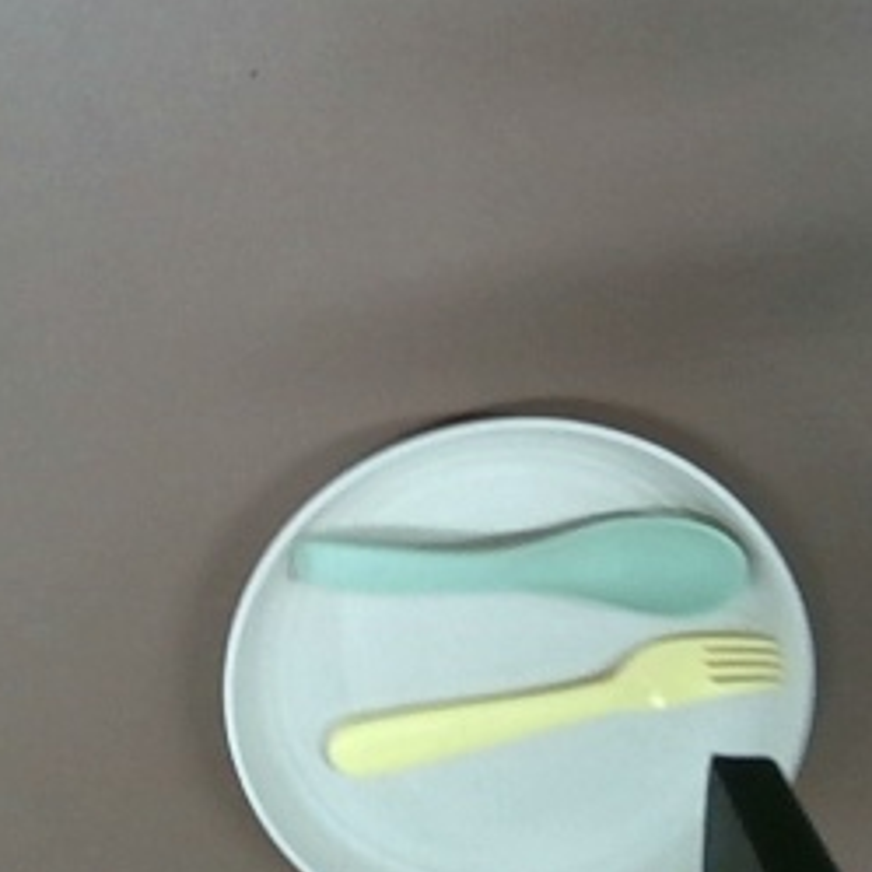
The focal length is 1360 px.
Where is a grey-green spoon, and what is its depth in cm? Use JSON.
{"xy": [656, 565], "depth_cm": 45.8}
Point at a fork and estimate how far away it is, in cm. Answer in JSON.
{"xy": [681, 670], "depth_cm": 47.4}
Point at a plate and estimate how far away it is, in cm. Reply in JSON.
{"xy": [548, 845], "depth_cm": 49.2}
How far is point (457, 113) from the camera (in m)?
0.435
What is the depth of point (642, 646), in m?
0.474
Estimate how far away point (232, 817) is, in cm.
49.1
